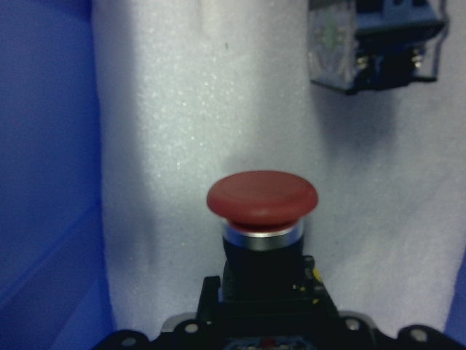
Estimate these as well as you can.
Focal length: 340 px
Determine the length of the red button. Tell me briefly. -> Measured along its longest side, the red button is about 40 millimetres.
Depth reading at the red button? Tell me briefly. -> Relative to the camera, the red button sits at a depth of 119 millimetres.
